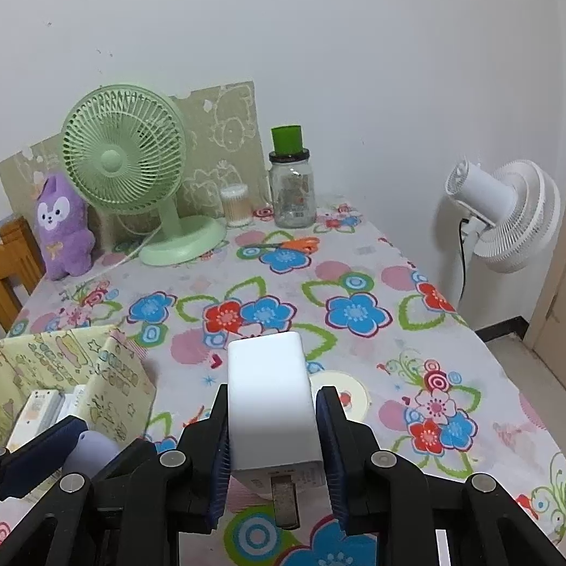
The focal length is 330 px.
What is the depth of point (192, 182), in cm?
65.2
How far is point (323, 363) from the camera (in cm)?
34.6
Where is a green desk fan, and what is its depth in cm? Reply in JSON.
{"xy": [124, 137], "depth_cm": 38.5}
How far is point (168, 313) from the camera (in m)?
0.449
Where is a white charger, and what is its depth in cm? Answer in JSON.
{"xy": [272, 413], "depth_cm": 9.3}
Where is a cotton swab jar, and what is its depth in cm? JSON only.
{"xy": [235, 195], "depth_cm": 61.0}
